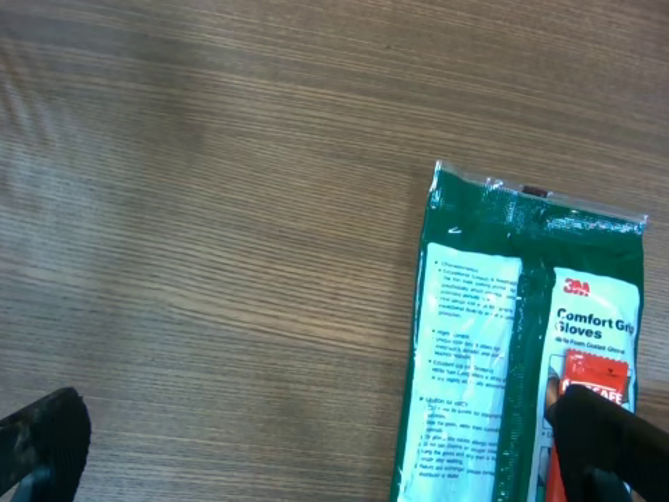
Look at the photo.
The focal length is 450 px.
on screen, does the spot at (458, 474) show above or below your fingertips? below
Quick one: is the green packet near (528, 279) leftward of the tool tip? nope
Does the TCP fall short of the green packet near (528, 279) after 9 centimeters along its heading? yep
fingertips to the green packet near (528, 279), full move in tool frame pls right: 10.8 centimeters, down: 4.6 centimeters, forward: 13.8 centimeters
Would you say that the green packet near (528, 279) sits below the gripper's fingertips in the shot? nope
